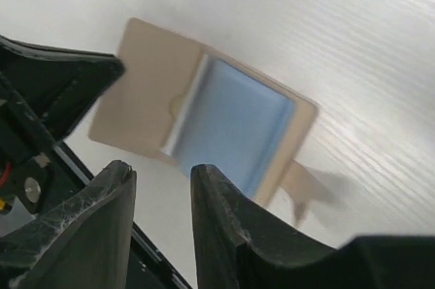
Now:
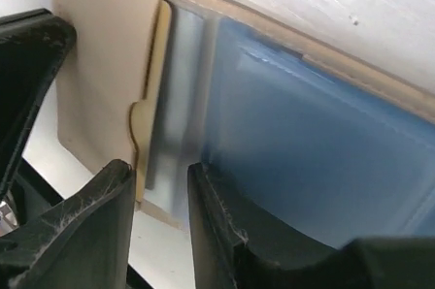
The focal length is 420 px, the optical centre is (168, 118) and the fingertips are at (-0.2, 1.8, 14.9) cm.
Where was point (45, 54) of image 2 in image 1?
[106, 77]
